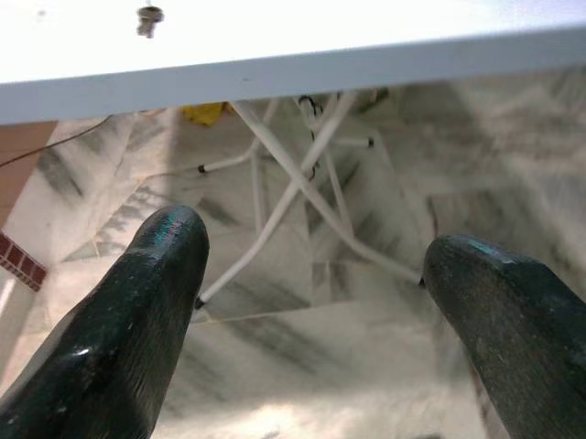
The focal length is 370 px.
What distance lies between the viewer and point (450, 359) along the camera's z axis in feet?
2.868

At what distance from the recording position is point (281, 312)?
3.093ft

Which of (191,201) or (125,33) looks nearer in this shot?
(125,33)

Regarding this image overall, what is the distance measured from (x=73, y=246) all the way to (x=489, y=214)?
1230 millimetres

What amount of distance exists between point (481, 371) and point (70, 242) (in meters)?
1.228

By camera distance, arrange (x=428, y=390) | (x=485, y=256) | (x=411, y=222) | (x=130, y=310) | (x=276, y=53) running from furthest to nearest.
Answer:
(x=411, y=222) → (x=428, y=390) → (x=276, y=53) → (x=485, y=256) → (x=130, y=310)

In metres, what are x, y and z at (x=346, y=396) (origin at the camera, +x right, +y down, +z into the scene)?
(0.112, 0.404, 0.839)

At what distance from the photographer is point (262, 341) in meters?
0.906

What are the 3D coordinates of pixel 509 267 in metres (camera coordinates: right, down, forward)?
(0.044, 0.010, 0.076)

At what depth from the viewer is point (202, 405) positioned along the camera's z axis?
841mm

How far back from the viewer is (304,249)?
104.3 centimetres

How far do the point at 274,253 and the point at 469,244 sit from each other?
95.9cm

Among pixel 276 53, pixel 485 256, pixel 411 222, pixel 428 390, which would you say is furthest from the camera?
pixel 411 222

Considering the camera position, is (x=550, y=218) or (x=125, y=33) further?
(x=550, y=218)

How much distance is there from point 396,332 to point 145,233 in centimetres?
91.0

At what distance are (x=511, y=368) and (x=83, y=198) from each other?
4.389ft

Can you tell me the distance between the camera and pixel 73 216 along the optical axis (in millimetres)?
1144

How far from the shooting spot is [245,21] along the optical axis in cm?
36.2

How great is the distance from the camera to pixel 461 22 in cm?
35.0

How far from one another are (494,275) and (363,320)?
2.921ft

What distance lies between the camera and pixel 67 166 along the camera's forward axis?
127.5cm

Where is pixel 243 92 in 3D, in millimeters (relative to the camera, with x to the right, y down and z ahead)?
(-50, -116, 343)

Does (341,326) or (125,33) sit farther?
(341,326)
